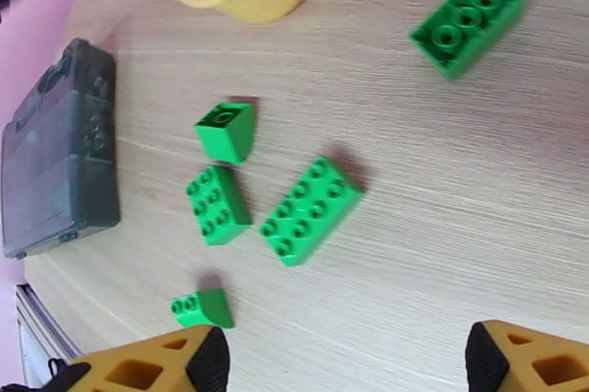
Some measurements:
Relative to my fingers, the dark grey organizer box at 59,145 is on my left.
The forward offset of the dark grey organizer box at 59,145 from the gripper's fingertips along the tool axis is 0.231 metres.
